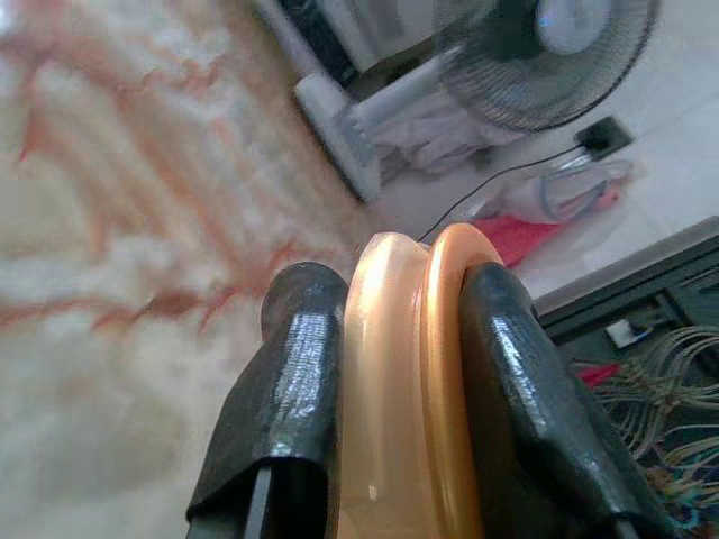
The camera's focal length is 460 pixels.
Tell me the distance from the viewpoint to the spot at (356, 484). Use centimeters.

6.8

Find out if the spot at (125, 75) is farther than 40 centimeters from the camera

no

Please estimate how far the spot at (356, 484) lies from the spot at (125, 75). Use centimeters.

30.0

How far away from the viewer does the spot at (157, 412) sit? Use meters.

0.188

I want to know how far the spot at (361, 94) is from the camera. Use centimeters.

105.7

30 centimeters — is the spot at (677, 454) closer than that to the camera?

no

